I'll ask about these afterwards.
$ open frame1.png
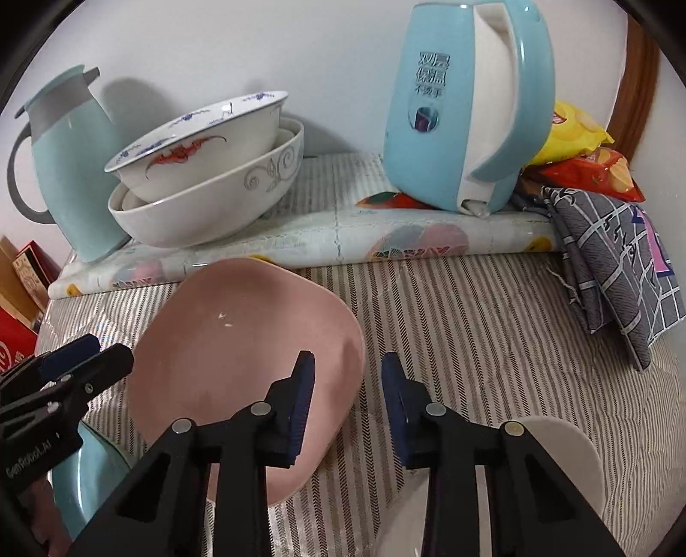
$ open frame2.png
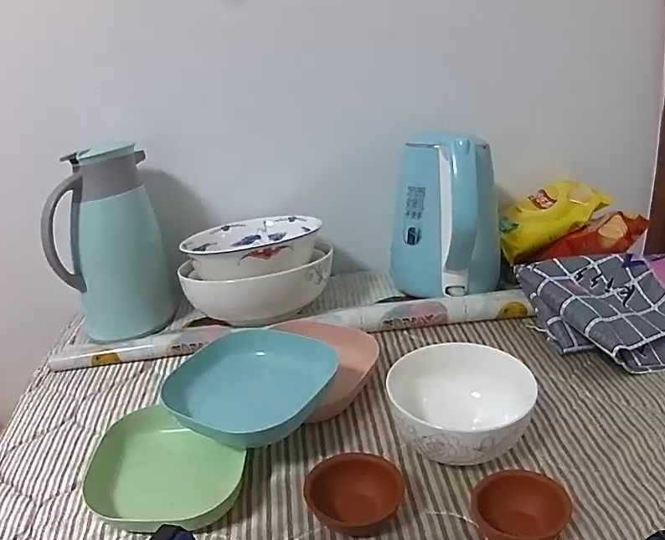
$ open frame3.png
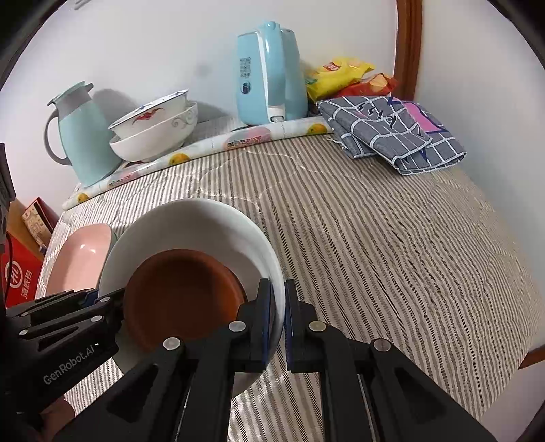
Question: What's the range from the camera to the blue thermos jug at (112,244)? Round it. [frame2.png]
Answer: around 23 inches

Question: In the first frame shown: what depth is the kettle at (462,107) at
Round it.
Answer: around 6 inches

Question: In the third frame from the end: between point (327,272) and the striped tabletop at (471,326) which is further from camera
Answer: point (327,272)

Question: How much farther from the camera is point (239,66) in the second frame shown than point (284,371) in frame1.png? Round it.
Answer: 20 inches

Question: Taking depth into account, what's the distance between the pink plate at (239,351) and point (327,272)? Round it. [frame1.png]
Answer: around 3 inches

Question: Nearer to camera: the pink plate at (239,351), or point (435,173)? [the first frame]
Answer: the pink plate at (239,351)

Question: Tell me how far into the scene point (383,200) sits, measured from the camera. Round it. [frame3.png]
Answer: around 10 inches

